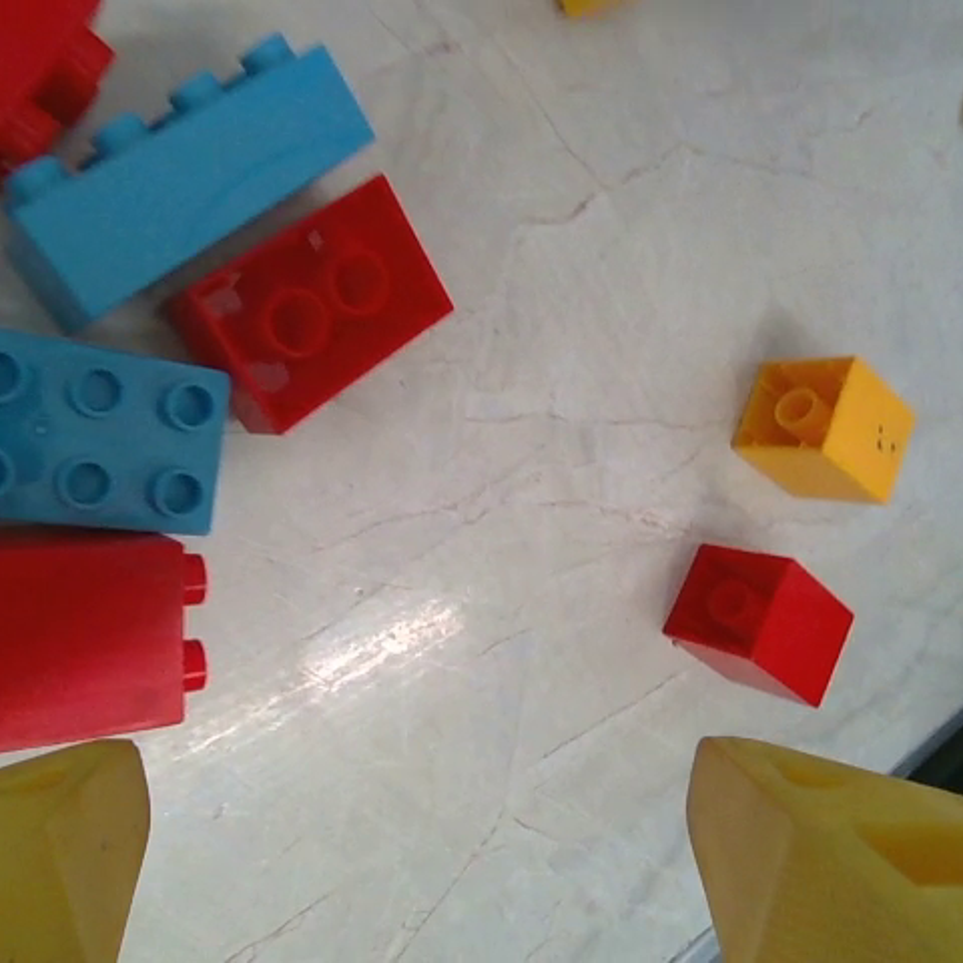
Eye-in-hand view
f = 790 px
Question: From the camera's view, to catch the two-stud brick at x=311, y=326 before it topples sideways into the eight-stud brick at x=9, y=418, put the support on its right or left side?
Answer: left

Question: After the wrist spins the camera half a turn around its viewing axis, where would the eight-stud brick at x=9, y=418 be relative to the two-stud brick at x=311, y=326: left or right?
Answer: right

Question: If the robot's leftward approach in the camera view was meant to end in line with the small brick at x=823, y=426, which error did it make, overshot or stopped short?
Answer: overshot

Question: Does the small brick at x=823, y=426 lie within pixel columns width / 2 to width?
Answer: yes

